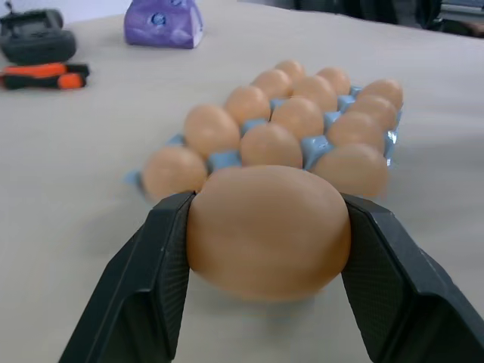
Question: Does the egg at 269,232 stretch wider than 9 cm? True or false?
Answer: False

